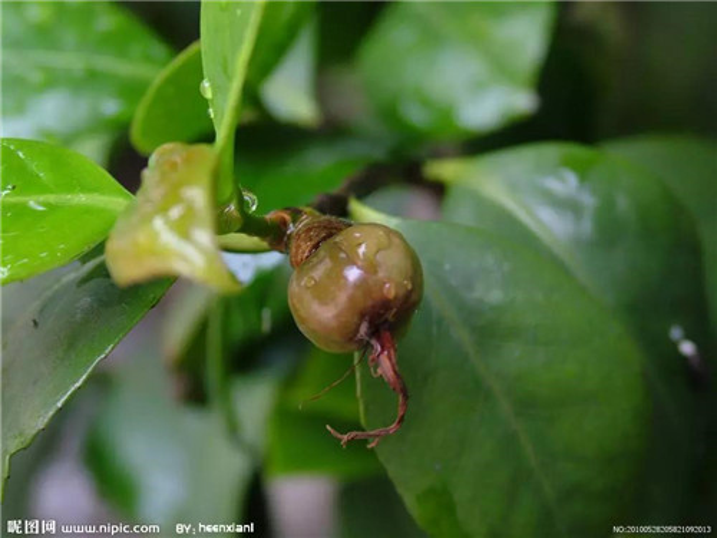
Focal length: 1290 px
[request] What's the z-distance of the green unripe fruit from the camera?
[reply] 0.139 m
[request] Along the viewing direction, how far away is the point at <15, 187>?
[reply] 0.153 m
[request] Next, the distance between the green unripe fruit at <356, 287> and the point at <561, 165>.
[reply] 0.071 m
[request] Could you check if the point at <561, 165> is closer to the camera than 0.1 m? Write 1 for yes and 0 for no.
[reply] 0
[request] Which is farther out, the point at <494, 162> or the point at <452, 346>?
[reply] the point at <494, 162>
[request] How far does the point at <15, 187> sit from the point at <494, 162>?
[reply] 0.083 m
